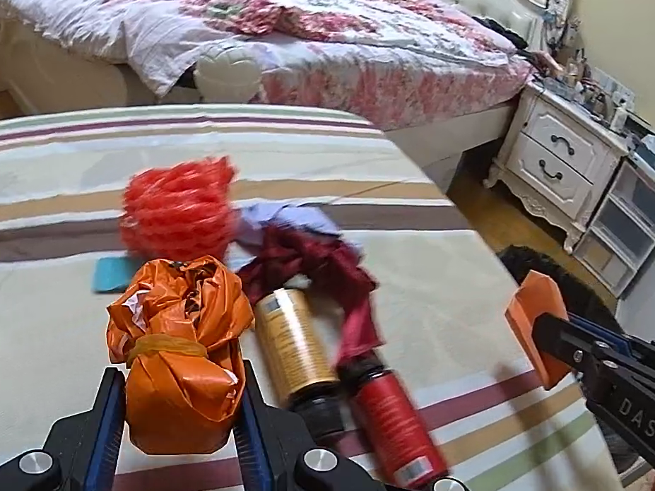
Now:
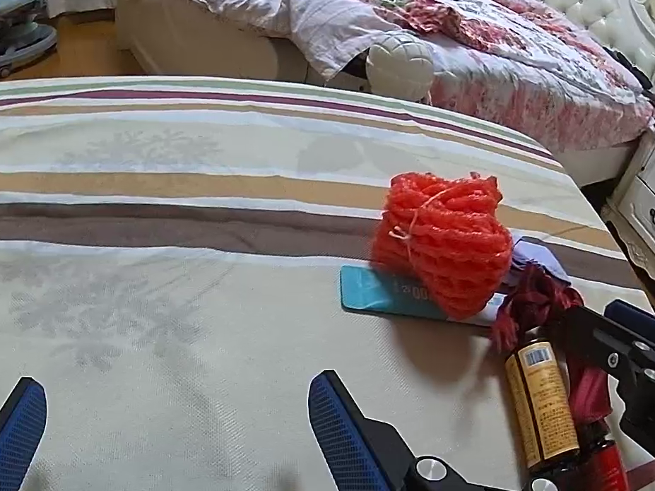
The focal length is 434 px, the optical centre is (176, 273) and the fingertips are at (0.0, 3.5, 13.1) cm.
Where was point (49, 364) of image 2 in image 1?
out of view
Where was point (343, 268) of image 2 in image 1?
[99, 260]
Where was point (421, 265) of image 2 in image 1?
[148, 244]
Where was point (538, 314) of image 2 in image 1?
[283, 266]
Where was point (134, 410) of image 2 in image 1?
out of view
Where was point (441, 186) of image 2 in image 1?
[162, 175]
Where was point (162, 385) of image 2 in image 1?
out of view
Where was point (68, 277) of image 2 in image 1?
out of view
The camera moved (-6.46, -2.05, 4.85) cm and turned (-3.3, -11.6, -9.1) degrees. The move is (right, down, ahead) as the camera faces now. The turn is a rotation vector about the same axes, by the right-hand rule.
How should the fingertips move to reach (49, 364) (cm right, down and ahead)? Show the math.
Match in image 1: out of view, so can't triangulate
Estimated depth ~ 15.2 cm
Right of the camera ~ -4.7 cm
Down from the camera ~ 3.4 cm
From the fingertips = (right, down, depth) - fingertips = (-4.7, 3.4, 15.2) - (0.0, 3.5, 13.1) = (-4.7, -0.1, 2.1) cm
Would closing now pinch that exact spot? no
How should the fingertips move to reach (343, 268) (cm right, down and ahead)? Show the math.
Match in image 1: (99, 260)
Lens distortion: small
Without the rotation = (99, 260) rotated by (3.3, 11.6, 9.1) degrees = (192, 230)
Shift in x = 192 - 343 = -151 px
Pixels from centre = 192 - 176 = 16 px
Depth = (focal length * move right - pixels from centre * move ahead) / shift = (434 * (-6.46) - 16 * 4.85) / (-151) = (-2803.64 - 77.6) / (-151) = -2881.24 / (-151) = 19.1 cm
Right of the camera ~ 7.7 cm
Down from the camera ~ -0.2 cm
From the fingertips = (right, down, depth) - fingertips = (7.7, -0.2, 19.1) - (0.0, 3.5, 13.1) = (7.7, -3.7, 6.0) cm
Would closing now pinch that exact spot? no
